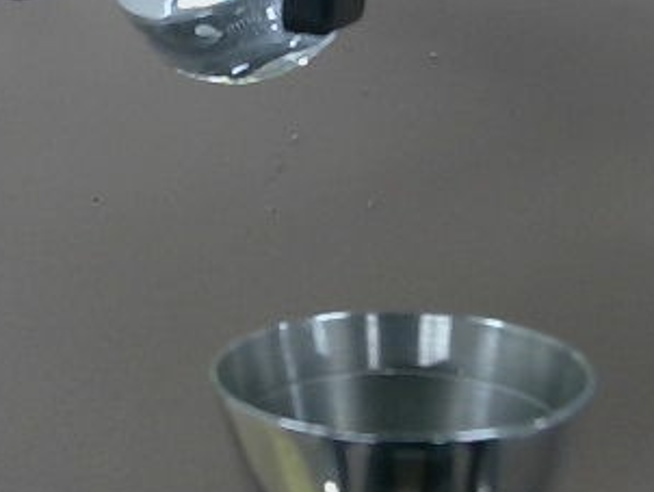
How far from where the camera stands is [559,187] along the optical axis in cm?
51.4

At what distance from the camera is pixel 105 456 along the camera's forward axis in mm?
398

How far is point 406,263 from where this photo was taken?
0.48 meters

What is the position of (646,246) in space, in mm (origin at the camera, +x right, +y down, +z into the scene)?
(151, 0, 477)

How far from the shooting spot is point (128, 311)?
0.46 metres

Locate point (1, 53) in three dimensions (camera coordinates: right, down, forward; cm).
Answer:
(-21.4, -12.7, 65.5)

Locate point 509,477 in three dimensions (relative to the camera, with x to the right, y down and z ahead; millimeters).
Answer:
(20, 25, 110)

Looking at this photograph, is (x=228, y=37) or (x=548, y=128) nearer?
(x=228, y=37)

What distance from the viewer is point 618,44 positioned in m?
0.62

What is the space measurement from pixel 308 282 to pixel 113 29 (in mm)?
295

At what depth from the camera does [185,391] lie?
42.2 centimetres

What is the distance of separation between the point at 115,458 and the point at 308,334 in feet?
0.90

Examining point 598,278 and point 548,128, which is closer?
point 598,278

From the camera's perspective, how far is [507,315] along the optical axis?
1.466 ft

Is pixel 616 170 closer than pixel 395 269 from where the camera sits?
No

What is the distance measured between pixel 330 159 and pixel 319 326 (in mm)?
404

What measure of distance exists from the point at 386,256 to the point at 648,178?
147 mm

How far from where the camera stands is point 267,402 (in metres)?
0.14

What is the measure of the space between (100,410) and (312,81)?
0.27m

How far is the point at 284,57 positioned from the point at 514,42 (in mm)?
508

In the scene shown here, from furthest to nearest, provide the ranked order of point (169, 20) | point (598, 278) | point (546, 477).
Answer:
point (598, 278) → point (169, 20) → point (546, 477)

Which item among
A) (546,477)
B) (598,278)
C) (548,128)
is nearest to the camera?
(546,477)

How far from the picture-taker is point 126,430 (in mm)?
407
